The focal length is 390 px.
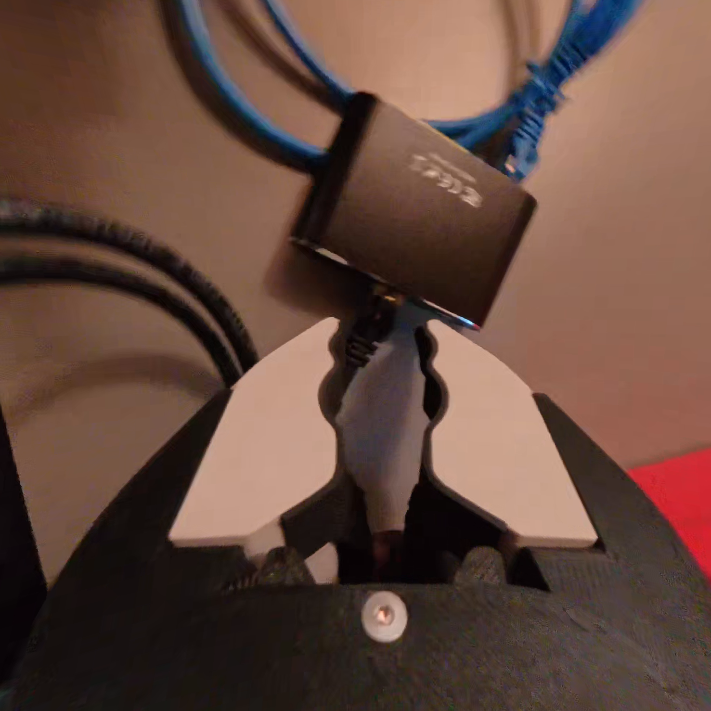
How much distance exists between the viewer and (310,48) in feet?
0.461

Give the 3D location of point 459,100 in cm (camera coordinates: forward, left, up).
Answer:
(15.0, -4.3, 10.2)

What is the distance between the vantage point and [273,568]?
0.060 metres

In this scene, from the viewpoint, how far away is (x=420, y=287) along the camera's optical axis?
0.421 ft

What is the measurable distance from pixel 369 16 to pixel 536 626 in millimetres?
189

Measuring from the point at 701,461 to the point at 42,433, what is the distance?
0.257 m

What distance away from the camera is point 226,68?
0.450ft

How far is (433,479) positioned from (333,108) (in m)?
0.137

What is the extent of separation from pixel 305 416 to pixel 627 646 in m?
0.065

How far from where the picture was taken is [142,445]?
0.140 m

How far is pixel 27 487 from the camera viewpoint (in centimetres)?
13.5

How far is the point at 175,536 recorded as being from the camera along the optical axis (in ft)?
0.215

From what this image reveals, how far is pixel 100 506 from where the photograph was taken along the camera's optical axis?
139 mm

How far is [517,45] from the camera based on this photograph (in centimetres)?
15.3

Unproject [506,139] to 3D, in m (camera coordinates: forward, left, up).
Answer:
(0.151, -0.062, 0.087)

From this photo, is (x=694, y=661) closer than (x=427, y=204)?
Yes

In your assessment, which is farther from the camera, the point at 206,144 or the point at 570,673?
the point at 206,144

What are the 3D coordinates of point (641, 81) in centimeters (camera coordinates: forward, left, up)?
(16.2, -12.9, 12.3)

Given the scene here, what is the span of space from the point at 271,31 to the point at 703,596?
0.624 feet

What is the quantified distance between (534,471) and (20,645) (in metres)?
0.178

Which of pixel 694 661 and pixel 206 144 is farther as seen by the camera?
pixel 206 144
